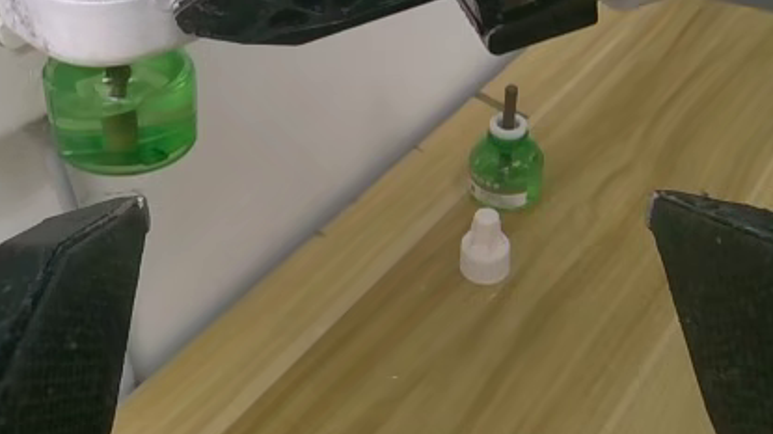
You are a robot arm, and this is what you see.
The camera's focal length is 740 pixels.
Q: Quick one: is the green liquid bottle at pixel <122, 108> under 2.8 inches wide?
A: yes
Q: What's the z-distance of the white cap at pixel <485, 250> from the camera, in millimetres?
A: 404
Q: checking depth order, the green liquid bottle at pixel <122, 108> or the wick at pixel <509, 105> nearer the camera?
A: green liquid bottle
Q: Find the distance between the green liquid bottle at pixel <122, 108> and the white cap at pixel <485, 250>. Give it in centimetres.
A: 26
